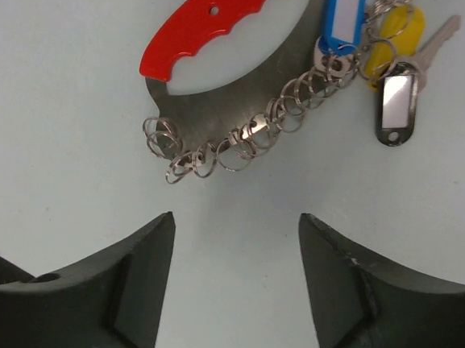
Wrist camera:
<question>If the blue tag at (342, 33) were packed so it is in the same image column as the silver key at (422, 60), would that mean pushing it left?</question>
<answer>No.</answer>
<question>If you covered the half of the photo that doesn't show the blue tag at (342, 33), which half would stay visible, left or right?</question>
<answer>Right.</answer>
<question>The arm nudges the yellow tag at (406, 42) directly toward the red curved grip at (195, 25). In which image direction does the yellow tag at (406, 42) move, left or right?</question>
<answer>Left.</answer>
<question>If the photo were rotated 180 degrees, would the red curved grip at (195, 25) be to the right or left of the silver key at (422, 60)?</question>
<answer>Right.</answer>
